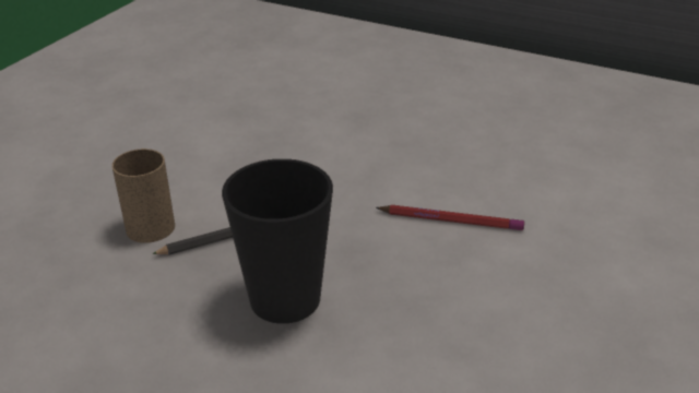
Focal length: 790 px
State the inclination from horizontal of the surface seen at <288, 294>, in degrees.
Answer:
About 84°.
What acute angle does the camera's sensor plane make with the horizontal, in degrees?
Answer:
About 55°.
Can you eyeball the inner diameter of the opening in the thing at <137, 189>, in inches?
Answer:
About 1.4 in.
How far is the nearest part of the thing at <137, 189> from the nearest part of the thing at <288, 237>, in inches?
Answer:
About 3.5 in.
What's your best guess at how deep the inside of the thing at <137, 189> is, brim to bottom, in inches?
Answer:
About 2.4 in.
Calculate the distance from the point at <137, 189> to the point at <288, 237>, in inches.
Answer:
About 6.2 in.
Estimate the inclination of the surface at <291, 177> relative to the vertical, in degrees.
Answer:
About 7°.
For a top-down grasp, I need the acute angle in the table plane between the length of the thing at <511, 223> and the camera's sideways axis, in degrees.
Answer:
About 12°.
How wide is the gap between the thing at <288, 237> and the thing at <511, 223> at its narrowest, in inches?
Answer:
About 3.8 in.
